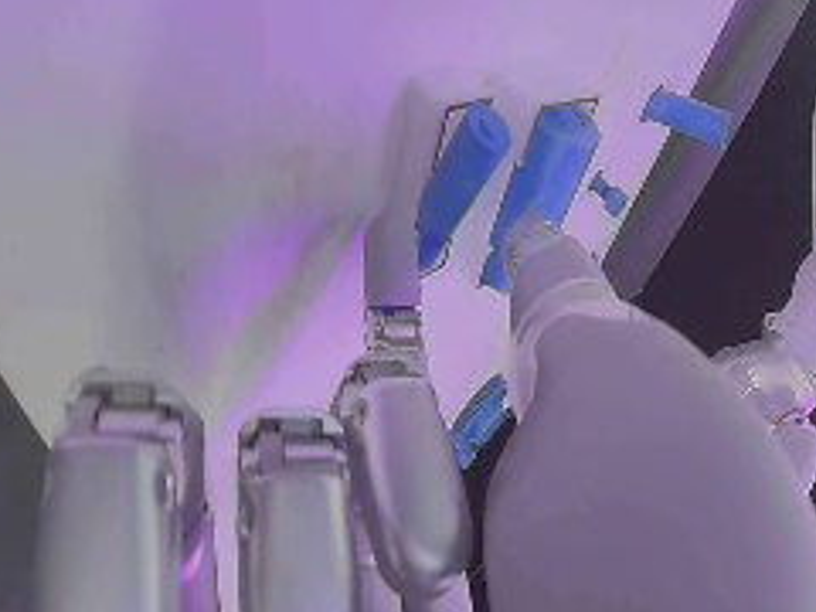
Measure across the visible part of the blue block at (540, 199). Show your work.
Actual size ~ 2.2 cm
Edge pixels: (507, 185), (567, 211)
Apparent size = sqrt((567 - 507)**2 + (211 - 185)**2) = 65 px
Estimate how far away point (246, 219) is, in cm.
10.0
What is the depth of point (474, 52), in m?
0.121
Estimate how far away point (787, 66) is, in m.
0.548
